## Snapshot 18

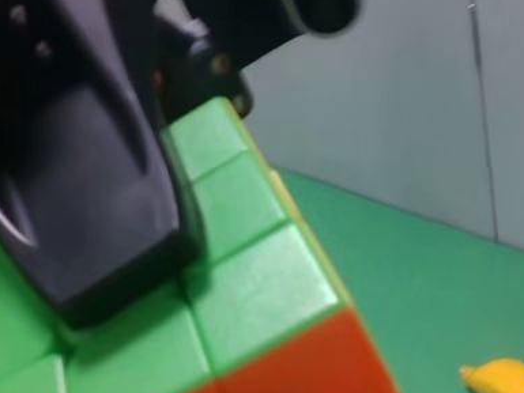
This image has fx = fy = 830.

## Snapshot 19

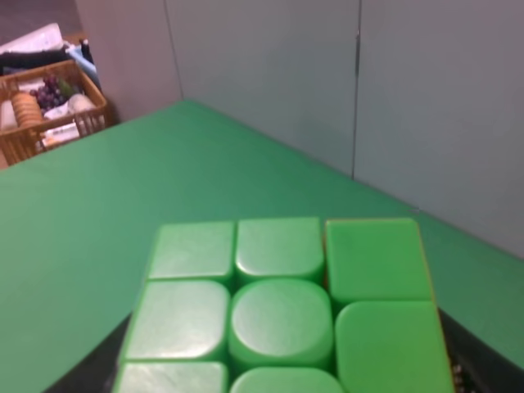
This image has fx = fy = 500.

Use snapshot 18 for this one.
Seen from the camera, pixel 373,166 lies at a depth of 65.6 centimeters.
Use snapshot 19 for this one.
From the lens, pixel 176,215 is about 55.7 centimeters away.
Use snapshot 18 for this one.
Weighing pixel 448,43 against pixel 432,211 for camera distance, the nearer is pixel 448,43.
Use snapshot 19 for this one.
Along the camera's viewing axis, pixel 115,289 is 48.0 centimeters out.
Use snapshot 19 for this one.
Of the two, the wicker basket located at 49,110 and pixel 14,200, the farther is the wicker basket located at 49,110.
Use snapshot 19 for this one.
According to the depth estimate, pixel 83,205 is 58.7 centimeters from the camera.
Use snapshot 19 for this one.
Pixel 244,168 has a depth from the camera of 62.1 centimeters.
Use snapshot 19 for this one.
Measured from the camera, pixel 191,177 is 61.2 centimeters away.
